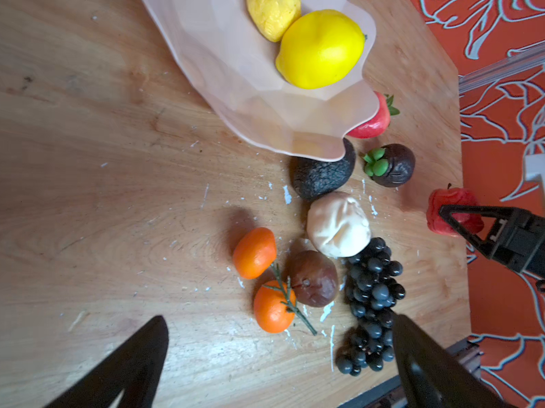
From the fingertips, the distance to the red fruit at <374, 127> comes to two hundred eighty-seven millimetres.
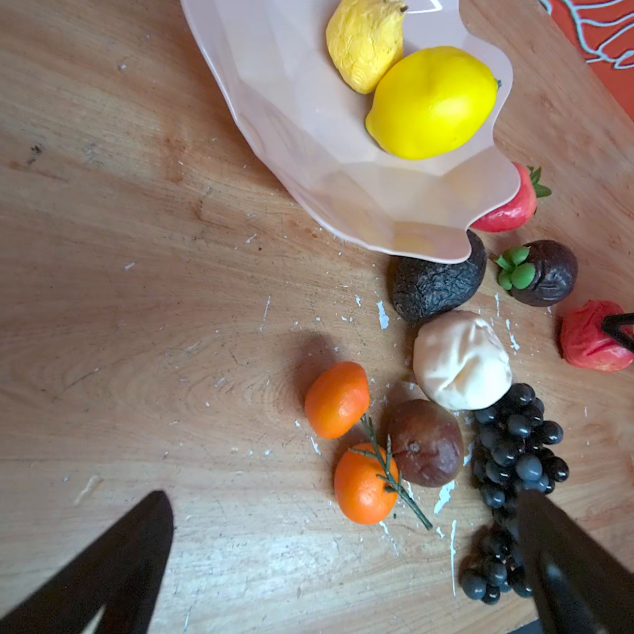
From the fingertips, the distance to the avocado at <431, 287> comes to one hundred seventy-four millimetres.
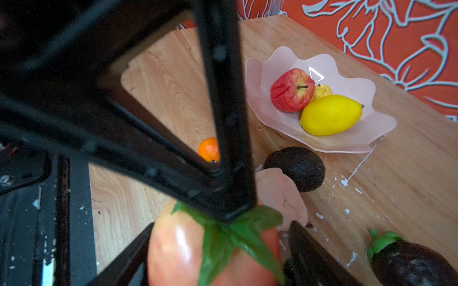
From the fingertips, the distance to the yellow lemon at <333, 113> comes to two hundred forty-eight millimetres.
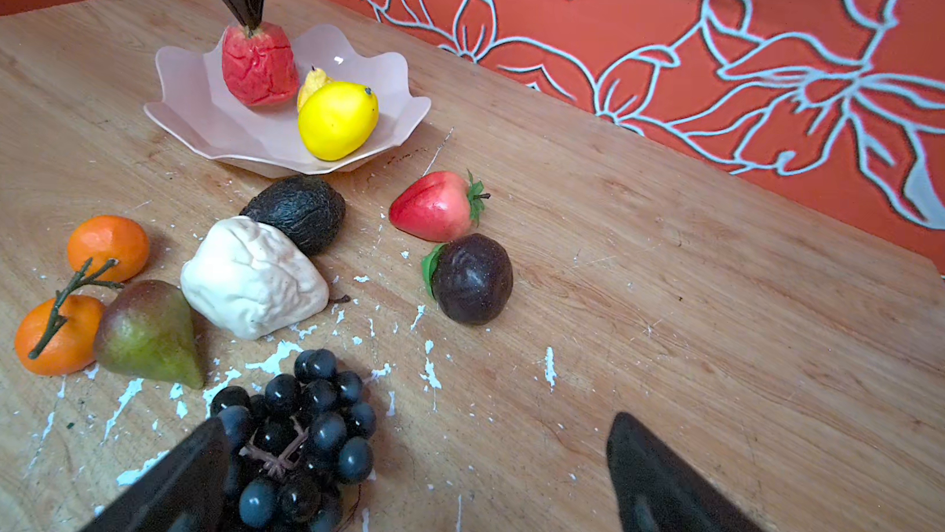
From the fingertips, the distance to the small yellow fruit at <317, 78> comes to three hundred sixty-nine millimetres.
